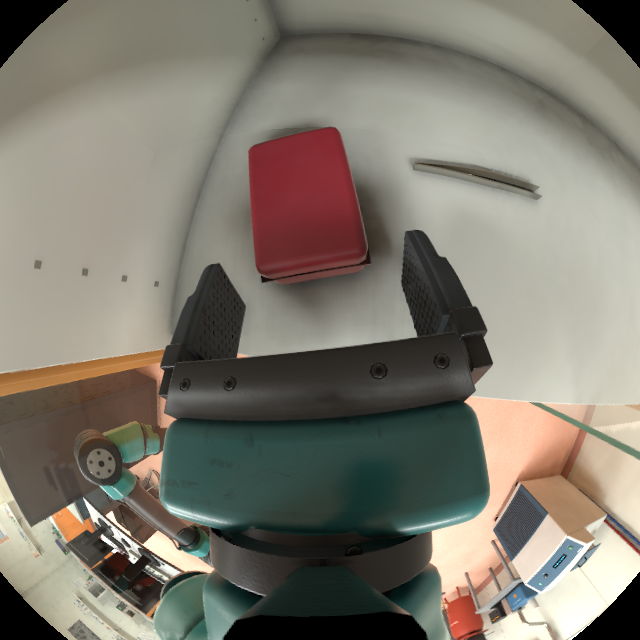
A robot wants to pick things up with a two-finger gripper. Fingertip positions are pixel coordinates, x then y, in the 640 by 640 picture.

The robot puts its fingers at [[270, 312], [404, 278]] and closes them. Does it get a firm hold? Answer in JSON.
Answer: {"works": false, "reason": "slips"}

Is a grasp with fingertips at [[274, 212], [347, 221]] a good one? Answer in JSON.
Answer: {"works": false, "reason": "too_narrow"}

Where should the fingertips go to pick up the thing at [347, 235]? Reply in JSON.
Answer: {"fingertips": [[246, 225], [378, 202]]}

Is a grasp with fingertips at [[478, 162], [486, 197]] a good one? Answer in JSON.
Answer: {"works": true}

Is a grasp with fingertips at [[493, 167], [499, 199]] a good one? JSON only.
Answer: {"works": true}

